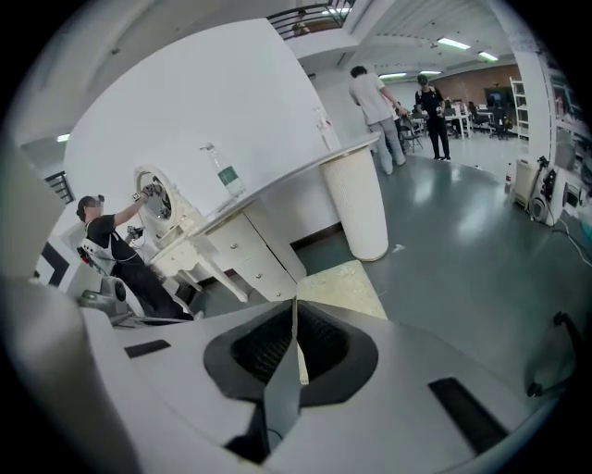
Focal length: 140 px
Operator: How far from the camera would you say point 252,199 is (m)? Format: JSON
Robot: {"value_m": 0.545}
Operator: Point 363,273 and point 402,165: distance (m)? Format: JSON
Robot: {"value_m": 2.359}
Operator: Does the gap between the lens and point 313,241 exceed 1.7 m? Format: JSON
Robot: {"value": false}
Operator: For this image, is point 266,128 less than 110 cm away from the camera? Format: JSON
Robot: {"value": true}
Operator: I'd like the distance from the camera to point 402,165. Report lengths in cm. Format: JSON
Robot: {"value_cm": 177.8}
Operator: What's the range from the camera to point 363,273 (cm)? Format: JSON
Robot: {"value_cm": 41.6}
